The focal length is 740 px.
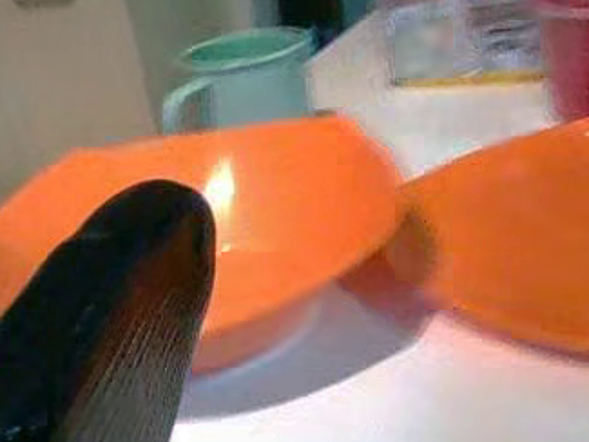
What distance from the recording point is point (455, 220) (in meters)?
0.36

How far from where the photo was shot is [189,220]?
94 mm

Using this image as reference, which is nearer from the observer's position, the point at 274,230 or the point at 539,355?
the point at 539,355

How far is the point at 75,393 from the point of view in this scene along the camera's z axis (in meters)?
0.07

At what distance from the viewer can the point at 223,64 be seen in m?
0.44

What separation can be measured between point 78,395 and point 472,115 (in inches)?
18.86

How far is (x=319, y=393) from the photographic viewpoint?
0.924ft

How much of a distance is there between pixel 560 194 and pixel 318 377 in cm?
17.1

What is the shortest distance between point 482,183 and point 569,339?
0.14m

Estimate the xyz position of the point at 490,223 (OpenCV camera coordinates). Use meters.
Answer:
(0.097, 0.001, 0.356)

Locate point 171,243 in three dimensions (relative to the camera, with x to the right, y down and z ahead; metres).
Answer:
(-0.014, 0.002, 0.088)

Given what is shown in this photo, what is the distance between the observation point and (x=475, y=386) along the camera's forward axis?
0.874 feet

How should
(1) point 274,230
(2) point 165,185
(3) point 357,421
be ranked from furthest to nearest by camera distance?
1. (1) point 274,230
2. (3) point 357,421
3. (2) point 165,185

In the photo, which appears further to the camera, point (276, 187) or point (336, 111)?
point (336, 111)

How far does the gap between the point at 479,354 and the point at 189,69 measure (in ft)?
0.86

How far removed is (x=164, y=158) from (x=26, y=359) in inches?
12.79

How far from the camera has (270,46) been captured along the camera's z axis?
496 mm

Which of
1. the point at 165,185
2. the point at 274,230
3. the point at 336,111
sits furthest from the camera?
the point at 336,111

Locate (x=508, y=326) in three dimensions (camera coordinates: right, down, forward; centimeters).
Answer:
(8.2, 4.1, 27.8)

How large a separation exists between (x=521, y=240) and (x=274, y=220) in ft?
0.39

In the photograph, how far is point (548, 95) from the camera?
0.49m

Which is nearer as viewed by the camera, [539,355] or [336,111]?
[539,355]

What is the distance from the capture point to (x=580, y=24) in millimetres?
420
